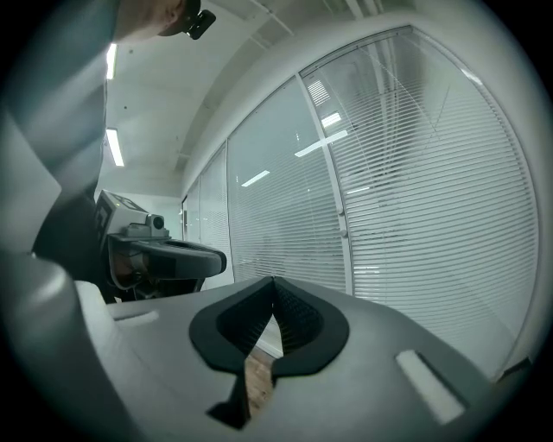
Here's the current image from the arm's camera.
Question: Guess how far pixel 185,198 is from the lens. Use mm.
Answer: Somewhere near 2682 mm.

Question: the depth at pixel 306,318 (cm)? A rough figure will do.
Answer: 6 cm.

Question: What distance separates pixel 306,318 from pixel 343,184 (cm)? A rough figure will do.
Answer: Close to 57 cm.

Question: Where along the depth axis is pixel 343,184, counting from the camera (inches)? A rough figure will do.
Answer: 21 in.

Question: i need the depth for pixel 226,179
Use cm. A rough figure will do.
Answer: Roughly 124 cm from the viewpoint.

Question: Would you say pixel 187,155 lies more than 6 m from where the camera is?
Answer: nope

